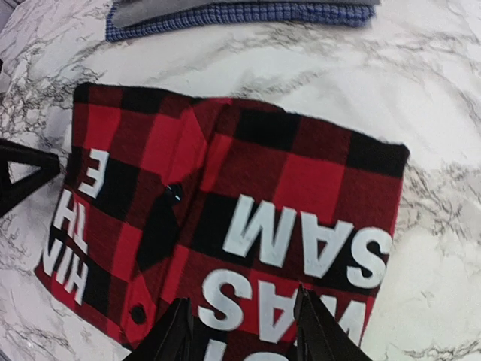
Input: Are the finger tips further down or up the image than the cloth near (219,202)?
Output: down
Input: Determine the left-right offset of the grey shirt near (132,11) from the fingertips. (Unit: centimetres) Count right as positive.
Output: -10.2
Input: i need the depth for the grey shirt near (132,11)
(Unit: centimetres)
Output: 20.9
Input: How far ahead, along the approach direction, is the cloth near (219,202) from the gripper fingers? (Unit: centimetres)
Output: 7.4
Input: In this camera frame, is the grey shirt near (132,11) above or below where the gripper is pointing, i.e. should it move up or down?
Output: up
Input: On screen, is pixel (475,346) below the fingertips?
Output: yes
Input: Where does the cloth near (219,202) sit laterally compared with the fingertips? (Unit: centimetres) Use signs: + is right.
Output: -1.0
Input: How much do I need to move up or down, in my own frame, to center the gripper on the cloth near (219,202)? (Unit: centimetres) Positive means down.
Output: -0.5
